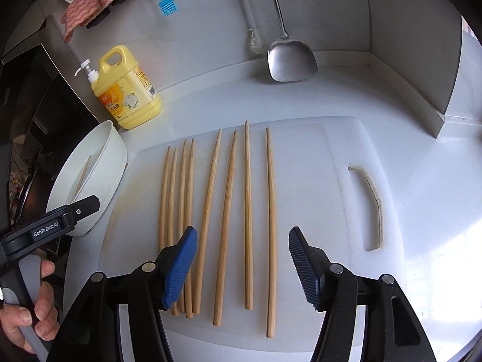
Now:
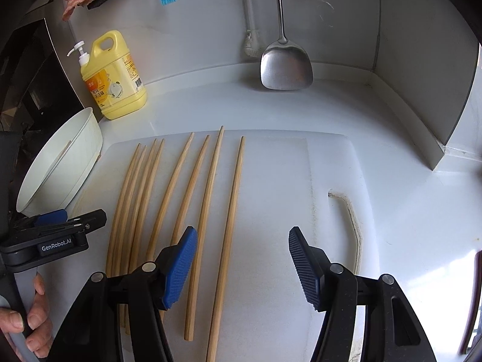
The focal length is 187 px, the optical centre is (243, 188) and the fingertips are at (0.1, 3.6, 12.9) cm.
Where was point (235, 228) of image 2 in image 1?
[276, 207]
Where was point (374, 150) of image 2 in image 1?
[382, 126]
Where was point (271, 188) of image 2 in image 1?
[300, 169]
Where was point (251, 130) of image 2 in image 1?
[272, 121]
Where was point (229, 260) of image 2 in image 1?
[276, 238]
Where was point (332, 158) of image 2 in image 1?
[347, 137]
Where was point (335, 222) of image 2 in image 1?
[357, 190]
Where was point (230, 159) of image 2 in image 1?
[261, 148]
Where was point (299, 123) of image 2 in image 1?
[313, 110]
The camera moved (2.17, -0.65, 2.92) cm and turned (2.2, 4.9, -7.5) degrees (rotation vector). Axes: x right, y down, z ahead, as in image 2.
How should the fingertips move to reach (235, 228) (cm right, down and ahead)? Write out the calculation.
In image 1: (276, 207)
Lens distortion: small
With the camera's turn undone = (276, 207) rotated by (-2.2, -4.9, 7.5) degrees = (257, 217)
Disparity in x = 257 - 235 = 22 px
Pixels from centre = 257 - 243 = 14 px
Depth = (focal length * move right - pixels from centre * move ahead) / disparity = (187 * 2.17 - 14 * 2.92) / 22 = (405.79 - 40.88) / 22 = 364.91 / 22 = 16.6 cm
Right of the camera = (x - centre x) * depth / focal length = (235 - 243) * 16.6 / 187 = -0.7 cm
Down from the camera = (y - centre y) * depth / focal length = (228 - 188) * 16.6 / 187 = 3.6 cm
From the fingertips = (right, down, depth) - fingertips = (-0.7, 3.6, 16.6) - (0.1, 3.6, 12.9) = (-0.8, 0.0, 3.7) cm
Would closing now pinch that exact spot? no
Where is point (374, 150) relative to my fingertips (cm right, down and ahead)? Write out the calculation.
In image 1: (382, 126)
Lens distortion: too large to triangulate
Depth ≈ 20.2 cm
Right of the camera ≈ 17.7 cm
Down from the camera ≈ -5.0 cm
From the fingertips = (right, down, depth) - fingertips = (17.7, -5.0, 20.2) - (0.1, 3.6, 12.9) = (17.6, -8.6, 7.3) cm
Would closing now pinch that exact spot? no
